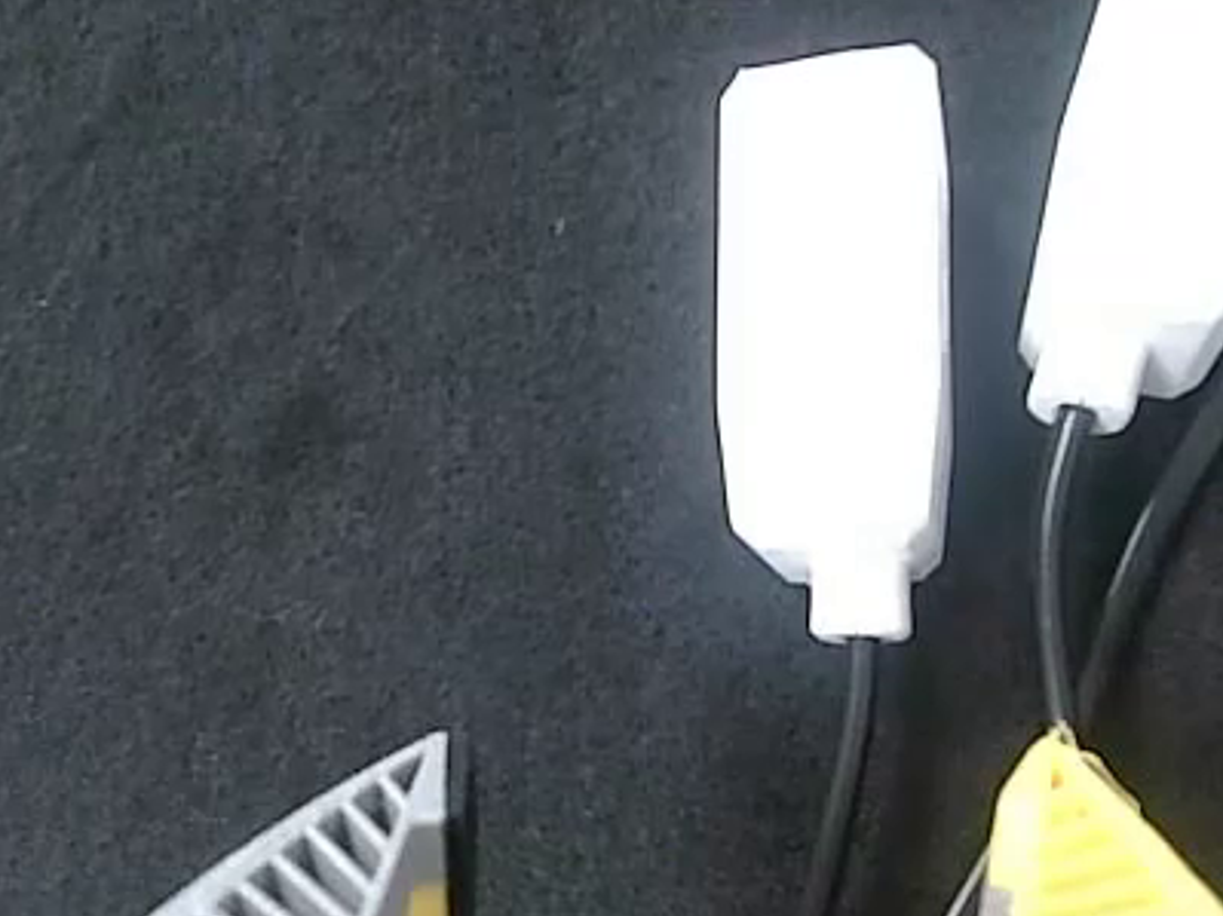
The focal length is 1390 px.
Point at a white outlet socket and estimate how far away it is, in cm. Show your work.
Pixel: (835, 329)
Edges: (828, 54), (837, 642)
Apparent size = sqrt((837 - 828)^2 + (642 - 54)^2) = 588 px
Real size: about 5.8 cm
Distance from the camera = focal length * real size / apparent size = 1390 * 5.8 / 588 = 13.7 cm
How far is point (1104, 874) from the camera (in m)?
0.108
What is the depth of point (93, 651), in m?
0.185
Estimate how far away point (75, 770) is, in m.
0.181
